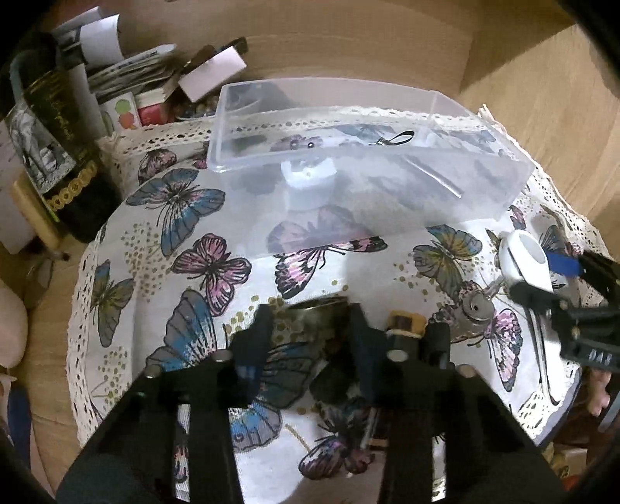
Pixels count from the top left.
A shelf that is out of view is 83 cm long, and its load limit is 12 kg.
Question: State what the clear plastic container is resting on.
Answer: A cloth with a butterfly print.

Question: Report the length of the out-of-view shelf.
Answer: The shelf is 83 cm long.

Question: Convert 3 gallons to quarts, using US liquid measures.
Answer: 3 US gallons is equal to 12 quarts.

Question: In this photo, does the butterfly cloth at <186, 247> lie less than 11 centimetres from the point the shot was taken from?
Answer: no

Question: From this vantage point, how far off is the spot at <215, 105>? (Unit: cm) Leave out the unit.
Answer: 20.7

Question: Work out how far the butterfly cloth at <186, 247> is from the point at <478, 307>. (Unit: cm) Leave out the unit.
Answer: 21.0

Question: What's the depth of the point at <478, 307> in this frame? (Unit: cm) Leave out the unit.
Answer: 13.5

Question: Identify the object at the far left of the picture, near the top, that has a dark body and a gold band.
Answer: It is a dark bottle with a label.

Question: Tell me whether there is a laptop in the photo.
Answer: No, there is no laptop in view.

